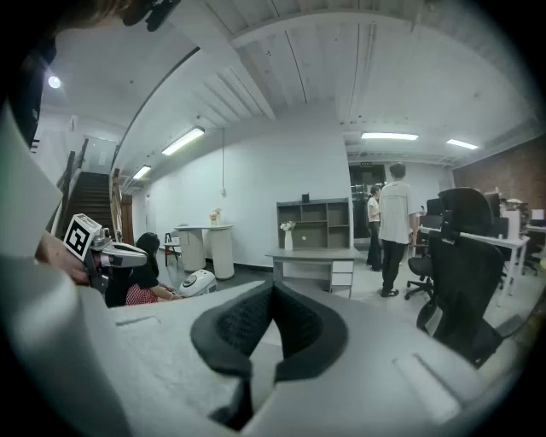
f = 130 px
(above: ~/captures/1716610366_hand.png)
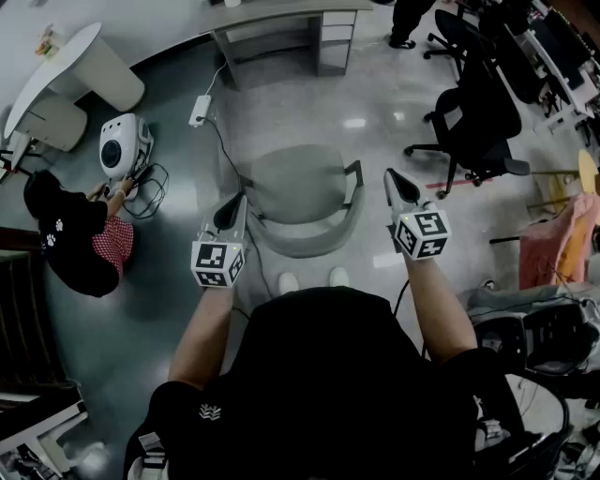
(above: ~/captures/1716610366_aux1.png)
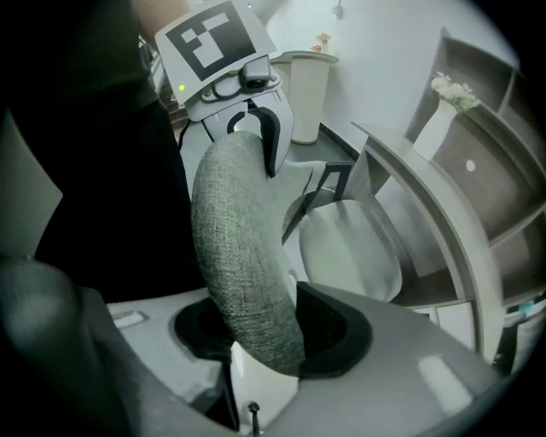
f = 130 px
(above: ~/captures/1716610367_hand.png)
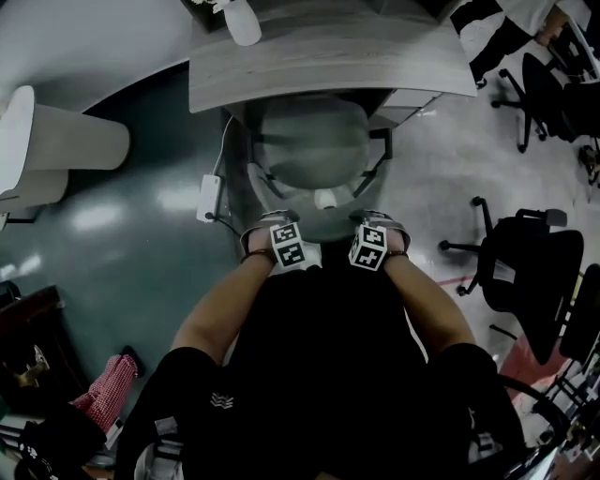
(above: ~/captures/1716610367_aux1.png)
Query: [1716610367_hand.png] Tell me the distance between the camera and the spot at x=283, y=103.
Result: Around 0.12 m.
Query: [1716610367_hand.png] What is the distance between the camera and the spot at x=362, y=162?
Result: It's about 0.51 m away.
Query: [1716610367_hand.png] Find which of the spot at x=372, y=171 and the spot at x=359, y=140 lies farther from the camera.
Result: My answer is the spot at x=359, y=140.
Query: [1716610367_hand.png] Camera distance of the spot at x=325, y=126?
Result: I'd estimate 1.24 m.
